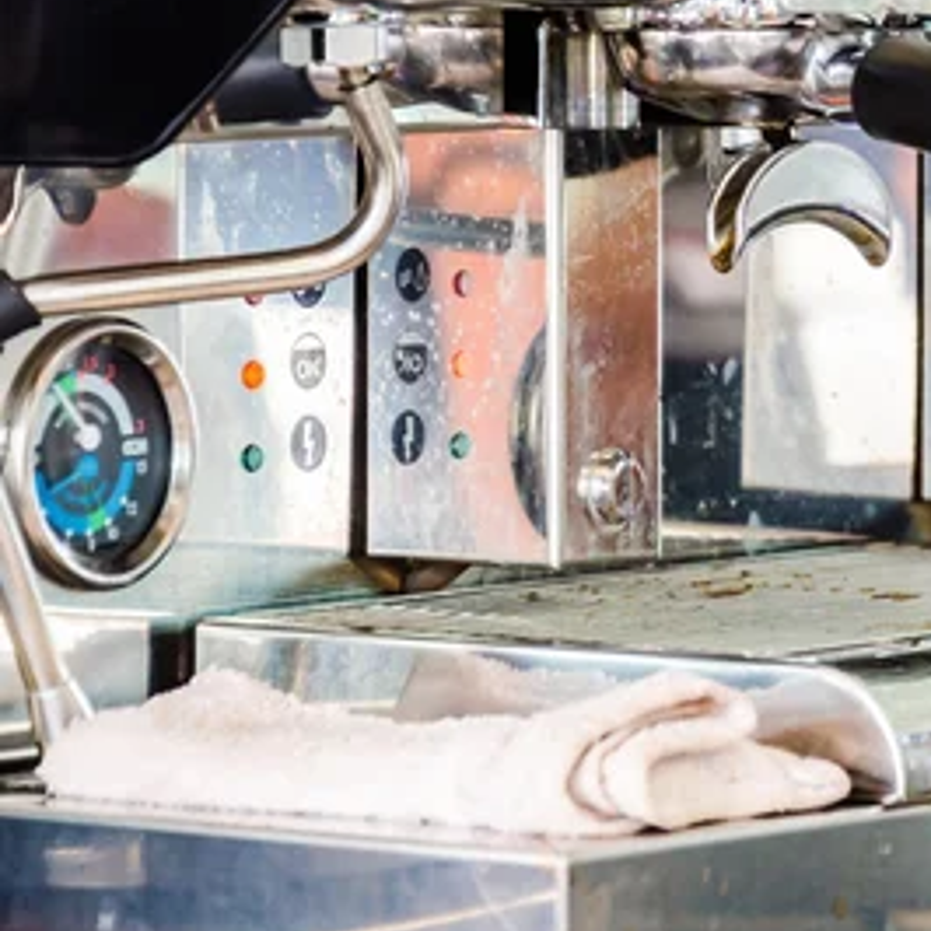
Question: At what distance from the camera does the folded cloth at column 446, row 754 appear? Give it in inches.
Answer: Roughly 62.0 in from the viewpoint.

